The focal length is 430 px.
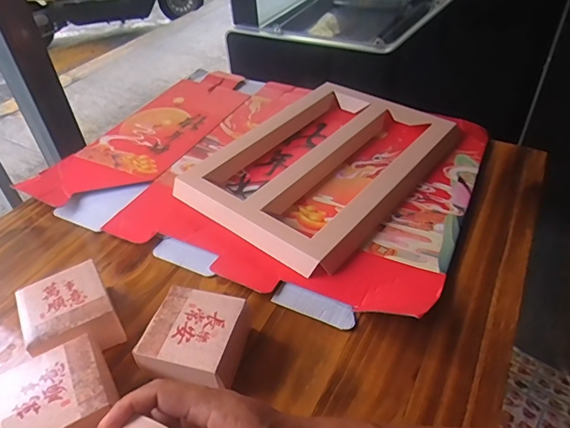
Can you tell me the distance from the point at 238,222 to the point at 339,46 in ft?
3.379

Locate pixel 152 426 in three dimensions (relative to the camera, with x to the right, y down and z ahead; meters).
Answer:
(-0.090, 0.146, 0.297)

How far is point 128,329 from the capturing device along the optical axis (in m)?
0.493

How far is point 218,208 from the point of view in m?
0.611

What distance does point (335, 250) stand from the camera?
1.797 ft

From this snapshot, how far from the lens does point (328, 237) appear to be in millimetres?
570

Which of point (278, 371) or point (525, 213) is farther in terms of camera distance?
point (525, 213)

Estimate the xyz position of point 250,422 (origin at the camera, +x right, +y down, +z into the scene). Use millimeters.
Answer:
(-24, 145, 303)

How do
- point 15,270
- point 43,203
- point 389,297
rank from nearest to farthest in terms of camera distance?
point 389,297 → point 15,270 → point 43,203

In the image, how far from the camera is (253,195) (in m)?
0.647

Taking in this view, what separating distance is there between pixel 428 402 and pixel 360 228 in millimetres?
240

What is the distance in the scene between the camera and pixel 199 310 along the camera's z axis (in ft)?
1.469

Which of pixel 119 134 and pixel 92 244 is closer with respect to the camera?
pixel 92 244

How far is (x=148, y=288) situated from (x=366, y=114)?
0.506 metres

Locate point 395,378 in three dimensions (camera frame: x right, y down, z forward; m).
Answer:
(0.112, 0.167, 0.441)

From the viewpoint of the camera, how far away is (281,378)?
0.446 m

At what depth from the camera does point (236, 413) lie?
30.6 cm

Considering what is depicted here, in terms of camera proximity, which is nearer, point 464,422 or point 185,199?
point 464,422

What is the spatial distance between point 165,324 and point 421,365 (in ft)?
0.875

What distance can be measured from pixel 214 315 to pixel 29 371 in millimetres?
176

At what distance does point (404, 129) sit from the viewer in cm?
75.9

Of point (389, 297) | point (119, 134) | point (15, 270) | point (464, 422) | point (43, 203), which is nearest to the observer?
point (464, 422)

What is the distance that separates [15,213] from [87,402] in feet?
1.307
